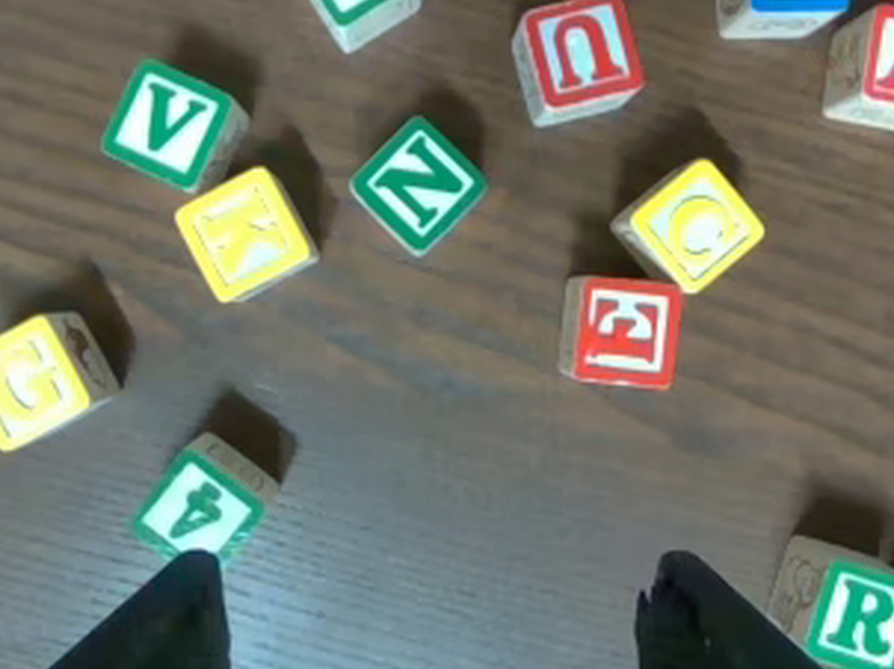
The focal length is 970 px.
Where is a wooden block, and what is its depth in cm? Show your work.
Pixel: (37, 374)
Edges: (10, 328), (62, 425)
Apparent span = √((62 - 10)² + (425 - 328)²) = 110 px
Real span ≈ 3.1 cm
Depth = focal length × real span / apparent span = 970 × 3.1 / 110 = 27.3 cm
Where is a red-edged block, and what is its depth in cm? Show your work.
Pixel: (575, 45)
Edges: (519, 73), (633, 44)
Apparent span = √((633 - 519)² + (73 - 44)²) = 118 px
Real span ≈ 3.4 cm
Depth = focal length × real span / apparent span = 970 × 3.4 / 118 = 27.9 cm
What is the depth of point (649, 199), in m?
0.28
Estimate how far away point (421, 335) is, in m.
0.31
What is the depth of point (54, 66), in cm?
30.7
